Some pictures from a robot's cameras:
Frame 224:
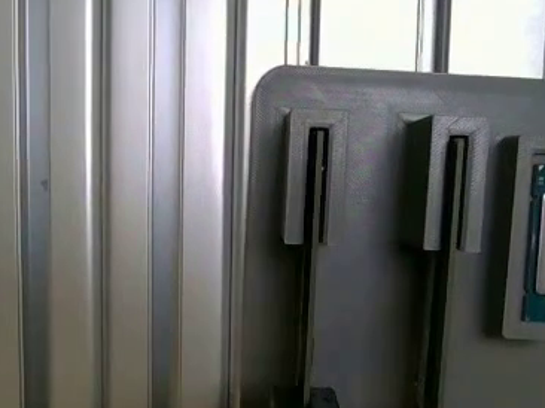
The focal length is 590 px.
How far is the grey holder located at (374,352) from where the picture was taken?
I'd say 17.4 centimetres.

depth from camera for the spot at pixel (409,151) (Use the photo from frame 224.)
It's 16.7 centimetres away.

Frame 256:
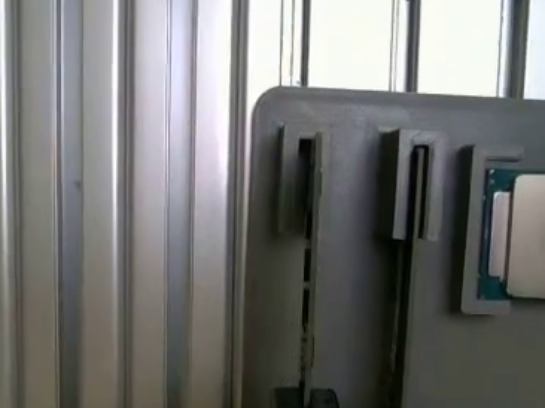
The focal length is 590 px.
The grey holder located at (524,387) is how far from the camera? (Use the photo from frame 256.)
Looks like 21.1 centimetres.

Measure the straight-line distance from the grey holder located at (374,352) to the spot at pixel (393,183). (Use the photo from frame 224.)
It comes to 5.0 centimetres.

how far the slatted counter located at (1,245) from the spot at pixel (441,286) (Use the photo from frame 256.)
Approximately 15.8 centimetres.

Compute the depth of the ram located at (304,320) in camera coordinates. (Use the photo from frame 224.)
Depth: 16.5 centimetres.

